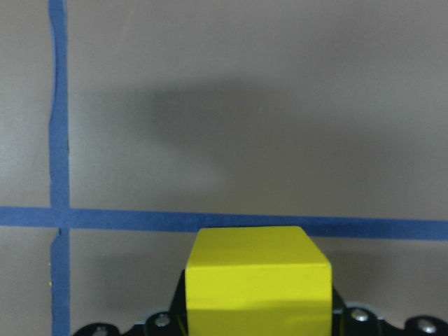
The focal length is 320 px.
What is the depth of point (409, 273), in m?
0.162
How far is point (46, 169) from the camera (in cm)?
16.5
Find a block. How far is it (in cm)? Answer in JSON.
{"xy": [259, 281], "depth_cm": 11.1}
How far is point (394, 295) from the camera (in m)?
0.163
